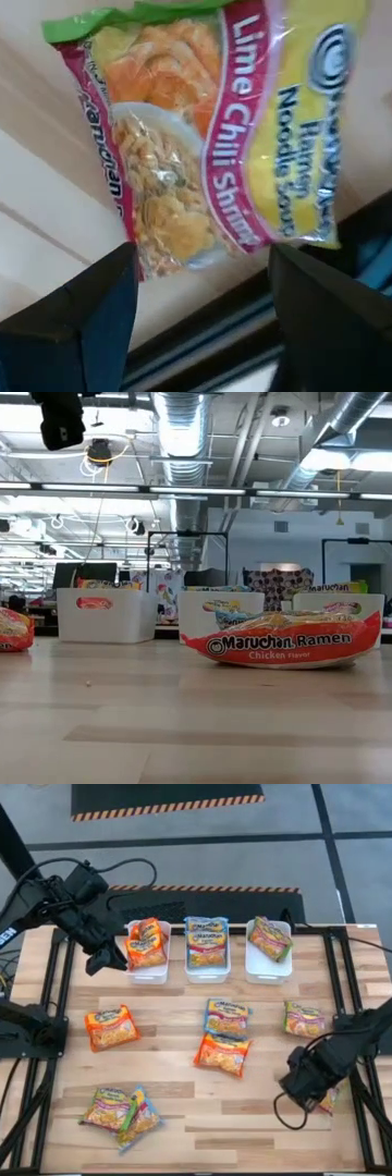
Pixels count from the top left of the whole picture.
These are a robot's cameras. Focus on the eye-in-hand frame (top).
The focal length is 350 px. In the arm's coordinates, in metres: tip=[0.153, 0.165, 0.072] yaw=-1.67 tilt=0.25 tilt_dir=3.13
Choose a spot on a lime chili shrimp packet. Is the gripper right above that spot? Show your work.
Lime chili shrimp packet: at (201, 130)
Going straight down, the gripper lands at: (196, 177)
Offset right in the image ≈ 0.002 m
Offset up in the image ≈ 0.020 m
Image right, in the arm's axes = (cos(yaw), sin(yaw)) = (cos(-1.67), sin(-1.67)) = (-0.099, -0.995)
Image up, in the arm's axes = (-sin(yaw), cos(yaw)) = (0.995, -0.099)
Move = offset right · image right + offset up · image up = 0.002 · (-0.099, -0.995) + 0.020 · (0.995, -0.099) = (0.020, -0.004) m
New position = tip + move = (0.153, 0.165) + (0.020, -0.004) = (0.173, 0.161) m
Distance to move = √(0.020² + (-0.004)²) = 0.02040 m
Lined up (within 0.02 m)? 0.02040 ≥ 0.02, so no
